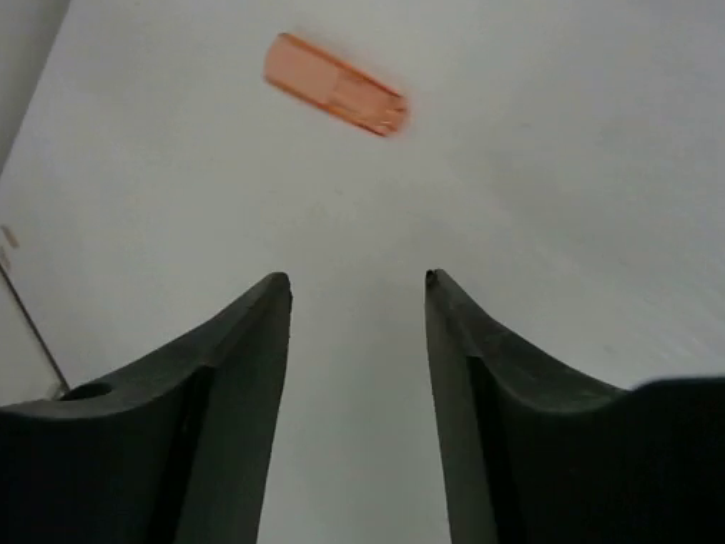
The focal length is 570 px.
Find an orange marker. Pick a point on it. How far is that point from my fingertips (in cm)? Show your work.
Where the fingertips would meet: at (357, 283), depth ≈ 14.9 cm
Orange marker: at (299, 69), depth ≈ 27.1 cm
Forward = object depth - fingertip depth = 27.1 - 14.9 = 12.2 cm
Right of the fingertips ≈ -3.2 cm
Down from the fingertips ≈ -8.7 cm
Total distance = √(forward² + right² + down²) = √(12.2² + (-3.2)² + (-8.7)²) = 15.3 cm
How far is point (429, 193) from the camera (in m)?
0.246
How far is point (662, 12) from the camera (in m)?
0.197
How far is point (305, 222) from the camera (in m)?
0.284
